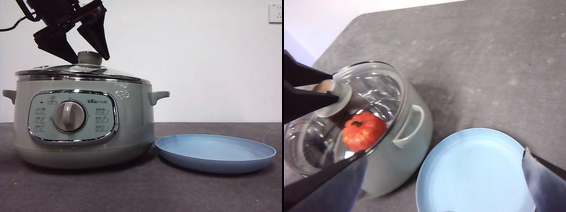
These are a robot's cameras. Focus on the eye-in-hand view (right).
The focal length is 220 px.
the orange-red pumpkin near 363,131 ahead of fingertips along the gripper's pointing direction (cm)	24.4
sideways offset of the steamer near 400,155 from fingertips (cm)	left by 7.4
the blue plate near 476,180 left or right of hand	right
approach-axis distance from the gripper tips to the blue plate near 476,180 (cm)	19.9
gripper-frame vertical shift to the blue plate near 476,180 (cm)	down by 17.4
remaining gripper advance to the steamer near 400,155 (cm)	19.6
side shift to align with the orange-red pumpkin near 363,131 (cm)	left by 14.6
